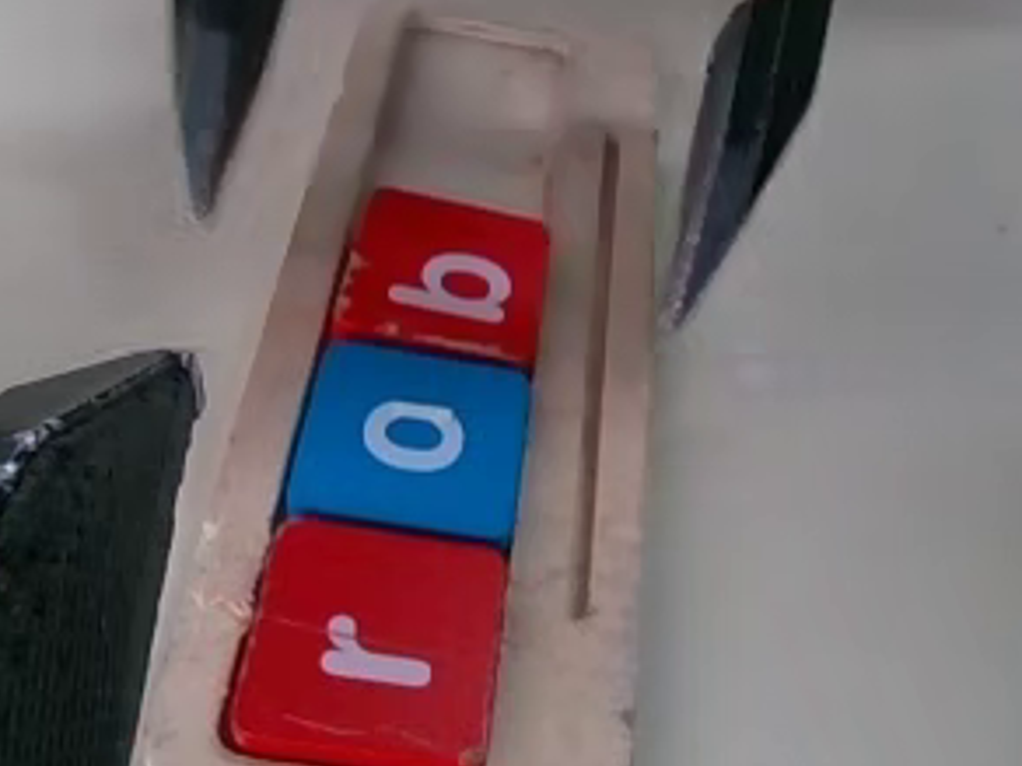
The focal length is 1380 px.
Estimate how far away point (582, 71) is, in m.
0.272
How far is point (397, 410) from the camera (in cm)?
20.2
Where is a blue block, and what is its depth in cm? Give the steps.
Pixel: (414, 438)
Edge pixels: (302, 426), (524, 456)
Span in pixels = √((524 − 302)² + (456 − 426)²) = 224 px
True span ≈ 3.2 cm
Depth = focal length × true span ÷ span in pixels = 1380 × 3.2 ÷ 224 = 19.7 cm
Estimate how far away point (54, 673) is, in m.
0.076
